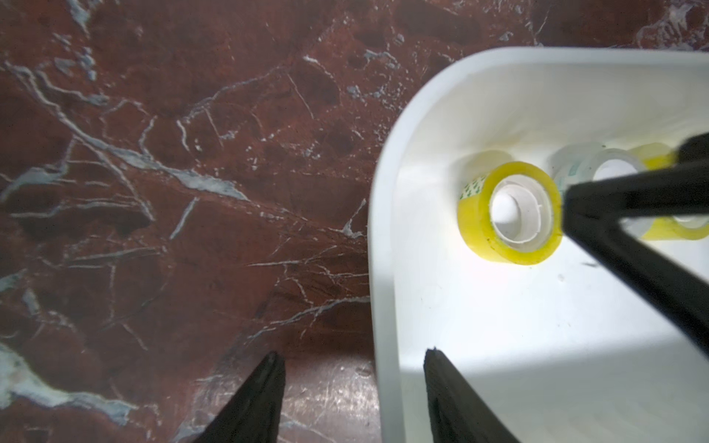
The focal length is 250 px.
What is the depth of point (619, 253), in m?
0.068
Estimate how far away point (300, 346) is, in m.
0.124
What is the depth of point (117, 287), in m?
0.114
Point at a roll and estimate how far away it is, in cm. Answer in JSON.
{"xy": [510, 200], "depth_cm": 14.2}
